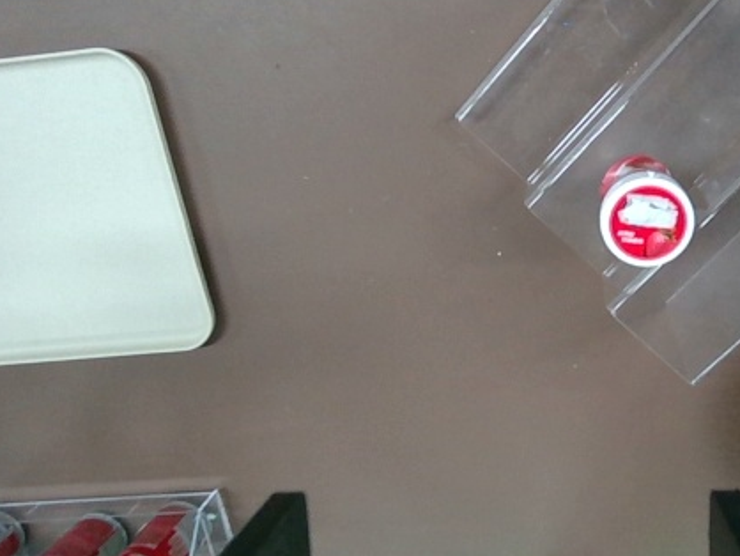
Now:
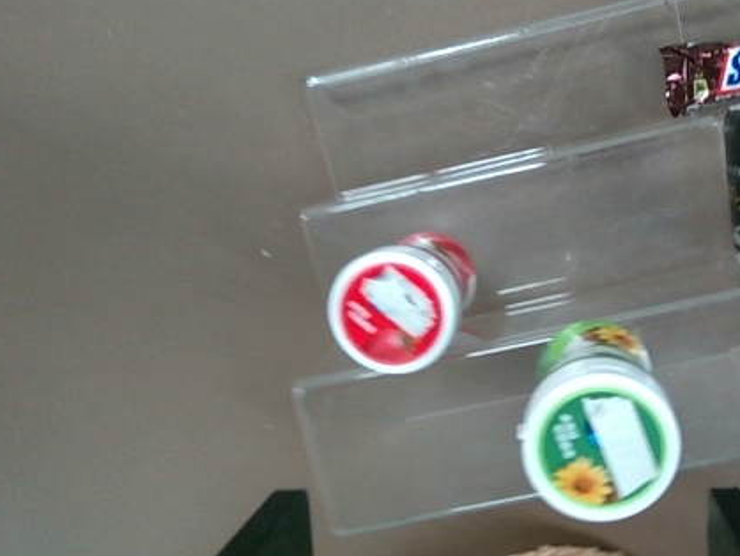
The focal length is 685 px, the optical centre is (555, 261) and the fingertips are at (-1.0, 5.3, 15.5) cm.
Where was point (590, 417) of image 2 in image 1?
out of view
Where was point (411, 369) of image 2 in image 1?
[681, 249]
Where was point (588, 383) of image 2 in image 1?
out of view
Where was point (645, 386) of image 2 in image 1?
out of view
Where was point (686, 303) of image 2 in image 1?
out of view
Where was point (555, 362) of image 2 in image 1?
out of view
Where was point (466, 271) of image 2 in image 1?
[664, 169]
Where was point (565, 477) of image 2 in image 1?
out of view
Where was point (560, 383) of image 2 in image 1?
out of view
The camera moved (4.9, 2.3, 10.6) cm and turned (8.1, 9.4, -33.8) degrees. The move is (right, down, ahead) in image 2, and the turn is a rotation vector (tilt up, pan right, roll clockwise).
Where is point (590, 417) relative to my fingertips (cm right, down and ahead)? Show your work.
In image 1: out of view, so can't triangulate
Estimated depth ≈ 23.1 cm
Right of the camera = (x − centre x) × depth ÷ focal length = (590 − 555) × 23.1 ÷ 685 = 1.2 cm
Down from the camera = (y − centre y) × depth ÷ focal length = (417 − 261) × 23.1 ÷ 685 = 5.3 cm
Offset = (right, down, depth) − fingertips = (1.2, 5.3, 23.1) − (-1.0, 5.3, 15.5) = (2.2, 0.0, 7.6) cm
Would the fingertips close on that exact spot? no
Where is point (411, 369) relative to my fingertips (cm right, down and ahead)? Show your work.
In image 1: (681, 249)
Lens distortion: small
Corrected for the turn = (681, 249) rotated by (-8.1, -9.4, 33.8) degrees = (532, 380)
Shift in x = 532 − 411 = 121 px
Pixels from centre = 532 − 555 = -23 px
Depth = (focal length × move right − pixels from centre × move ahead) ÷ shift = (685 × 4.9 − (-23) × 10.6) ÷ 121 = (3356.5 − (-243.8)) ÷ 121 = 3600.3 ÷ 121 = 29.8 cm
Right of the camera = (x − centre x) × depth ÷ focal length = (411 − 555) × 29.8 ÷ 685 = -6.3 cm
Down from the camera = (y − centre y) × depth ÷ focal length = (369 − 261) × 29.8 ÷ 685 = 4.7 cm
Offset = (right, down, depth) − fingertips = (-6.3, 4.7, 29.8) − (-1.0, 5.3, 15.5) = (-5.3, -0.6, 14.3) cm
Would the fingertips close on that exact spot? no
